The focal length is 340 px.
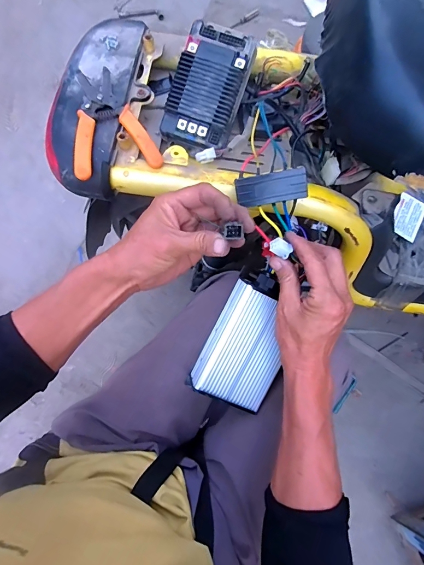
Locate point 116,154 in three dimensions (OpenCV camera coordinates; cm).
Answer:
(-11.9, -15.9, 42.7)

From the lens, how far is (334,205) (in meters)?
0.434

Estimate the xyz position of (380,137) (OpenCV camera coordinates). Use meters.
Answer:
(0.156, -0.134, 0.319)

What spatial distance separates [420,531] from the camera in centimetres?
63.2

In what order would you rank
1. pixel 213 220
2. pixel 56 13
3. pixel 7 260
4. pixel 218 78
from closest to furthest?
1. pixel 213 220
2. pixel 218 78
3. pixel 7 260
4. pixel 56 13

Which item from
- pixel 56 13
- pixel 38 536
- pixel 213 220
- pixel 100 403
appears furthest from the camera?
pixel 56 13

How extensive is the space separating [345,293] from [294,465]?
183mm

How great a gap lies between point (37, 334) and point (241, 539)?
36.3 cm

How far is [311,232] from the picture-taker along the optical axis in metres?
0.480

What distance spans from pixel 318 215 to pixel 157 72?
323mm

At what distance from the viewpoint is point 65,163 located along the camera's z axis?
415mm

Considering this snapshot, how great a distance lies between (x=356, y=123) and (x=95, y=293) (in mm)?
308

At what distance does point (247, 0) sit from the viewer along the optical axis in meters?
1.308

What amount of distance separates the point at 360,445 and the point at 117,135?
86.1 cm

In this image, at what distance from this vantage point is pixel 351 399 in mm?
874

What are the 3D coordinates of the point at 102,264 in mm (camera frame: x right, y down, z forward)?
(-112, -19, 353)

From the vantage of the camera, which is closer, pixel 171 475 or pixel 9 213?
pixel 171 475

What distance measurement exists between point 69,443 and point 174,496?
0.156 metres

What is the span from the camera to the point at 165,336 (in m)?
0.510

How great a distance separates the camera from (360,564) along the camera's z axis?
2.567 feet

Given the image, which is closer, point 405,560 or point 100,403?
point 100,403

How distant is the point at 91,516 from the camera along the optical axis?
1.093 ft

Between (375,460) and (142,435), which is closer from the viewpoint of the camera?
(142,435)
